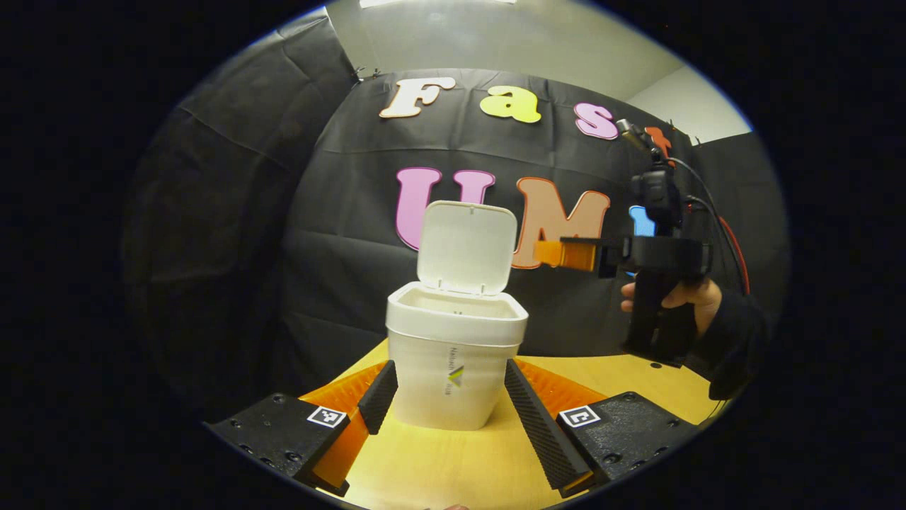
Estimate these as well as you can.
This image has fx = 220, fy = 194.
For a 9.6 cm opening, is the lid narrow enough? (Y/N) N.
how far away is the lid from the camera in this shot The z-distance from the camera to the lid is 44.4 cm.
